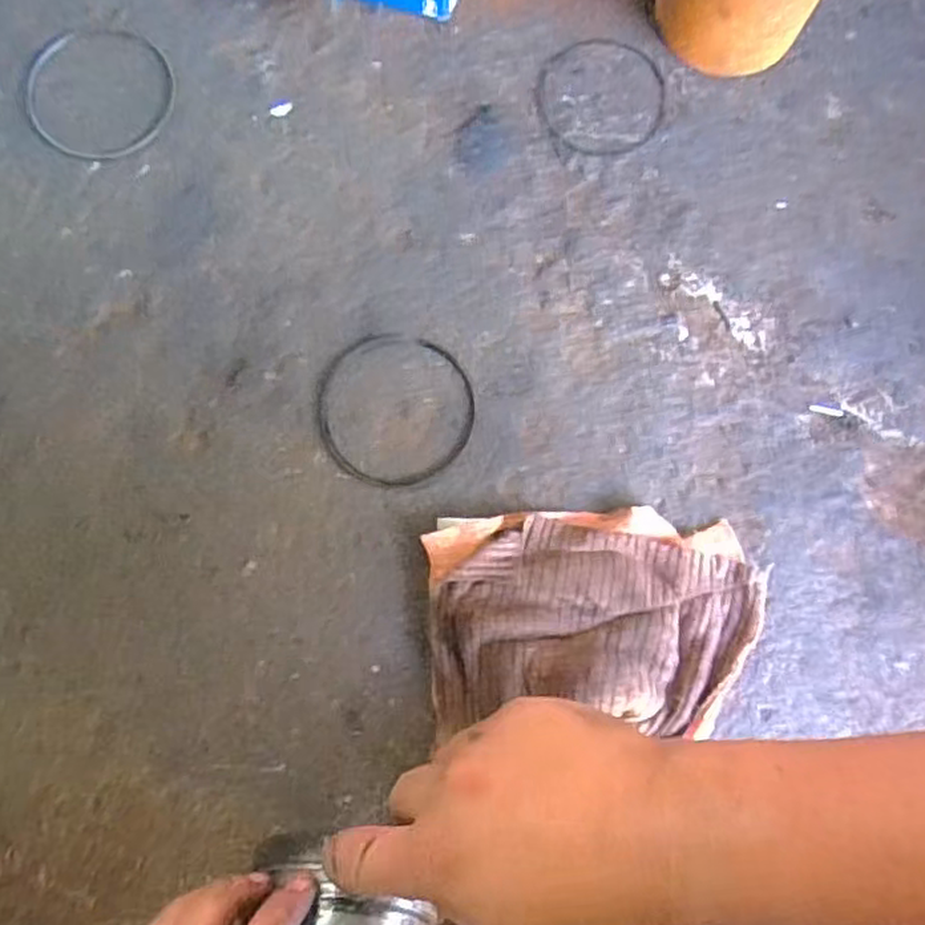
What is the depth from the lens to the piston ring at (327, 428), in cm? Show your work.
Opposite edges: (312, 410), (476, 410)
Actual span parallel to the image plane ≈ 10.2 cm
Apparent span = 476 - 312 = 164 px
Focal length ≈ 760 px
Depth = focal length × actual span / apparent span = 760 × 10.2 / 164 = 47.3 cm
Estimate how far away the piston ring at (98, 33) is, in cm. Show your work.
Opposite edges: (21, 95), (176, 95)
Actual span parallel to the image plane ≈ 10.3 cm
Apparent span = 176 - 21 = 155 px
Depth = focal length × actual span / apparent span = 760 × 10.3 / 155 = 50.5 cm
